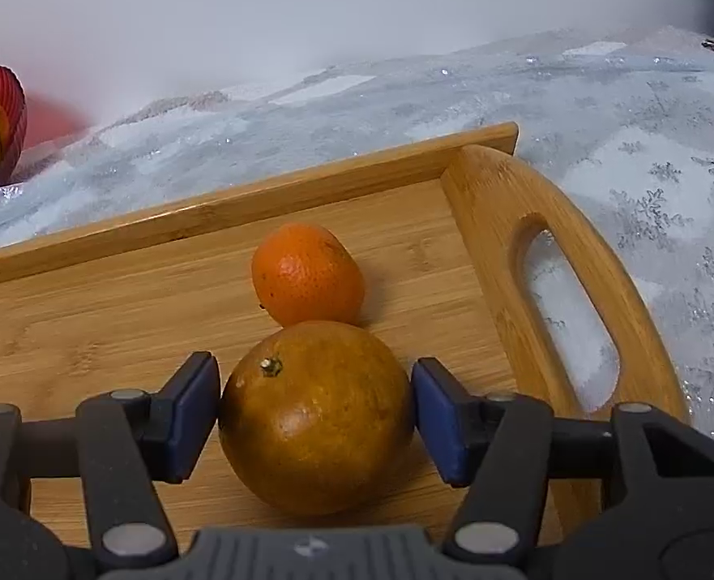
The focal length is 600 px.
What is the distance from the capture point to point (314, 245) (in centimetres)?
19.8

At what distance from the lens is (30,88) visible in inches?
22.35

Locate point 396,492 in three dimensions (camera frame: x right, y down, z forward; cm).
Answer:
(1.1, 5.6, 16.0)

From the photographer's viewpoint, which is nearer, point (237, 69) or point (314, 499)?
point (314, 499)

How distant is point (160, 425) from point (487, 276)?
0.146 metres

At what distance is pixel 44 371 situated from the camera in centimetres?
23.3

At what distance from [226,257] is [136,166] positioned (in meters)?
0.194

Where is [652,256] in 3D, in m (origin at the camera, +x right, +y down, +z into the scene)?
(0.118, -0.011, 0.219)

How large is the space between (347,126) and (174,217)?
15.0 centimetres

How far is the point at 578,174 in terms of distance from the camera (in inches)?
10.92

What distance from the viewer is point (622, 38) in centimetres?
46.1

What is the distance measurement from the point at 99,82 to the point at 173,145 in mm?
219

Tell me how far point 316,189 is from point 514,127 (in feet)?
0.322

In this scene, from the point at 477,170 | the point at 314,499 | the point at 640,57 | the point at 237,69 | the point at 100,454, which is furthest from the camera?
the point at 237,69

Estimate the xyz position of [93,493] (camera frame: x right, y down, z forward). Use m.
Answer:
(-0.032, 0.026, 0.067)

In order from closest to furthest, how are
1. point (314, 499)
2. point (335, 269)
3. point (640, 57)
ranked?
point (314, 499), point (335, 269), point (640, 57)

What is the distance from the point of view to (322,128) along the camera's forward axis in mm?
389

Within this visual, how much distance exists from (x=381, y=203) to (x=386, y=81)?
23.1cm

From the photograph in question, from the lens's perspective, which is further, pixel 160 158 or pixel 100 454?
pixel 160 158

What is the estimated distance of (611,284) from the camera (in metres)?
0.161

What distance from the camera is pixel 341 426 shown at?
124 millimetres

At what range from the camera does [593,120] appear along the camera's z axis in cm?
32.2
